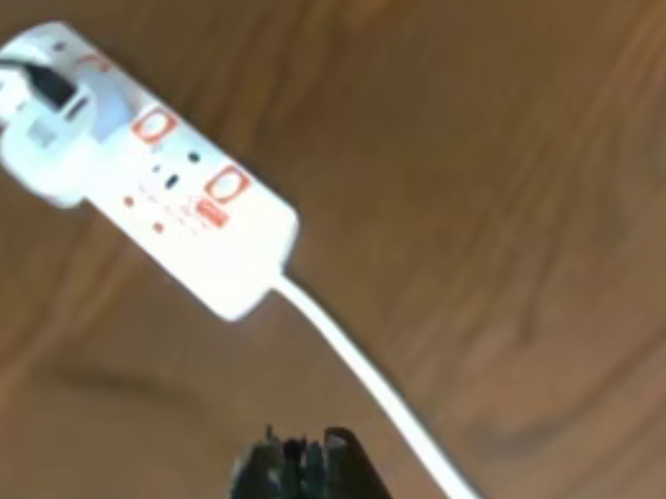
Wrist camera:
* **width of the white adapter at (96, 145) in scene:** 0.066 meters
* **the white adapter at (96, 145) depth estimate:** 0.421 meters
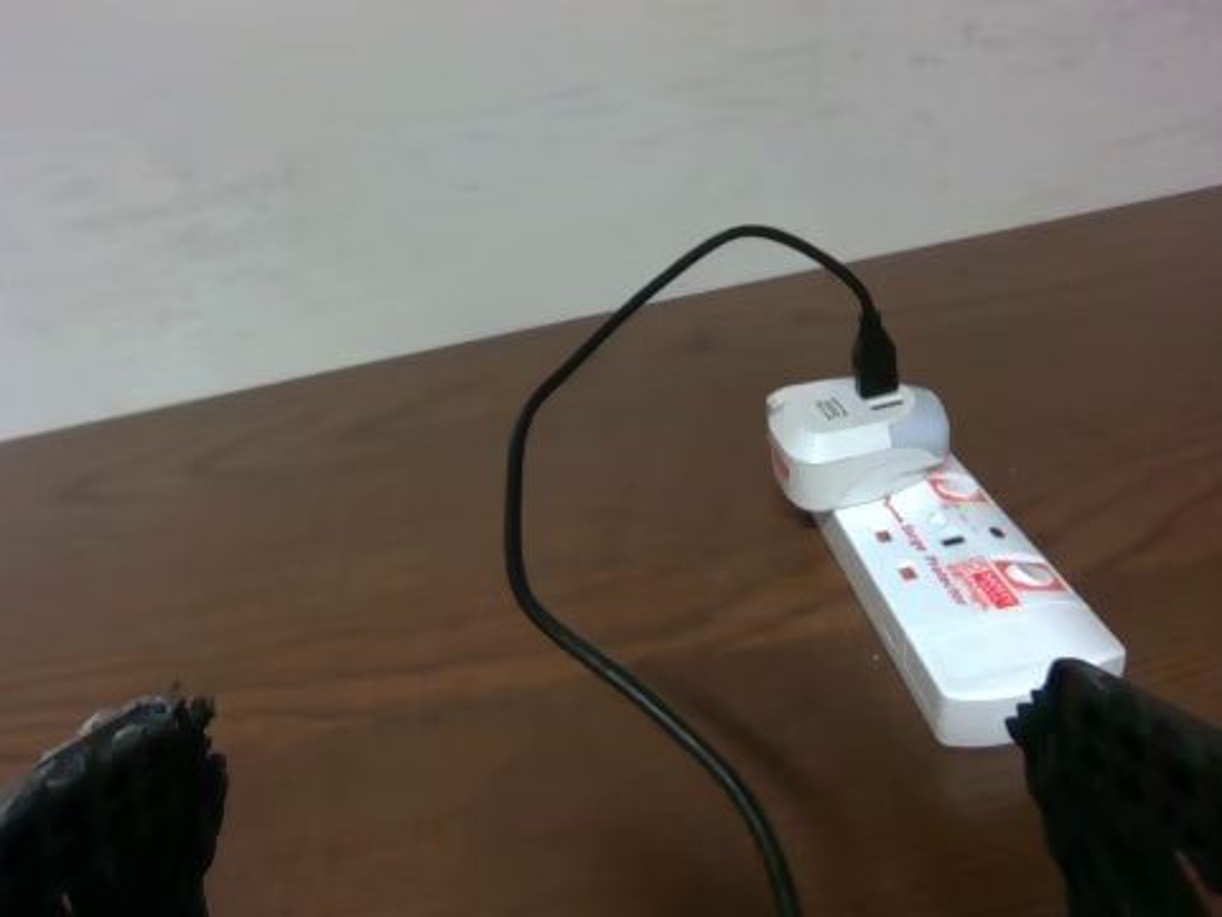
* **the white adapter at (859, 447) depth estimate:** 0.324 meters
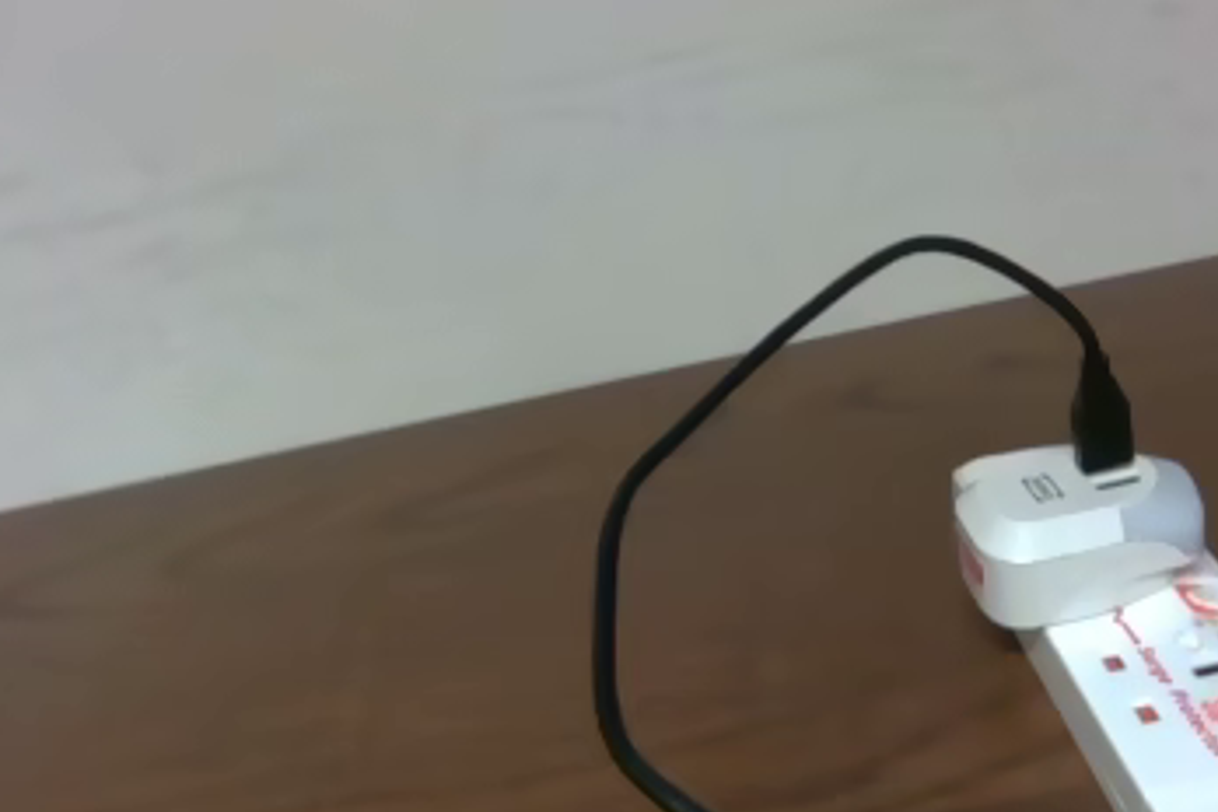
* **the white adapter at (1079, 540) depth estimate:** 0.324 meters
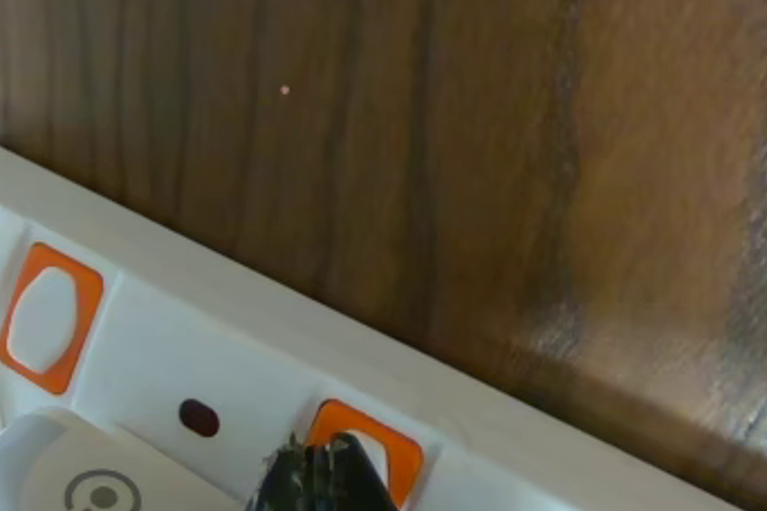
* **the orange switch at (57, 296) depth estimate:** 0.117 meters
